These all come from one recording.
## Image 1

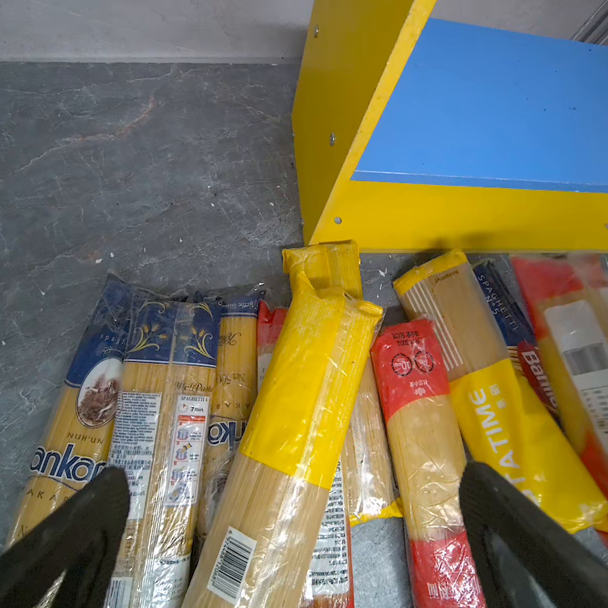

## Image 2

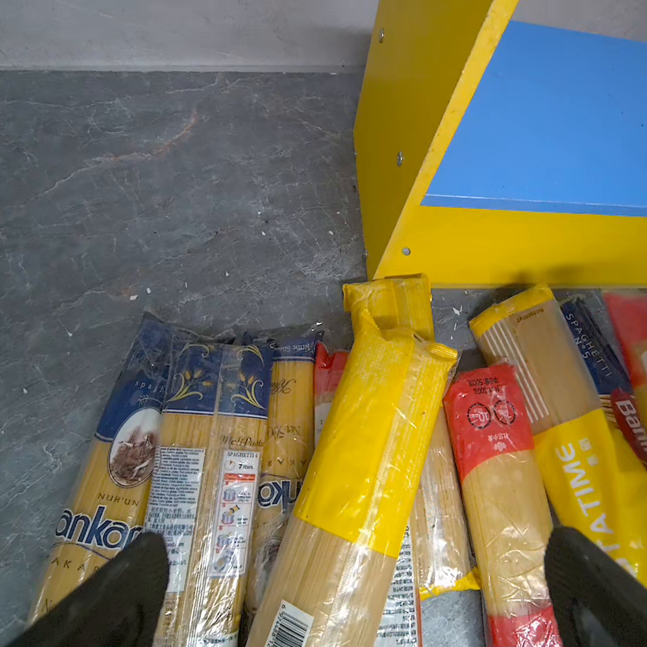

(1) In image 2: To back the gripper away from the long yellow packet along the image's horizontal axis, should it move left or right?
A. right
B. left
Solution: B
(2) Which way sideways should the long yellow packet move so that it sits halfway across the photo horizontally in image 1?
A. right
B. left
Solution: B
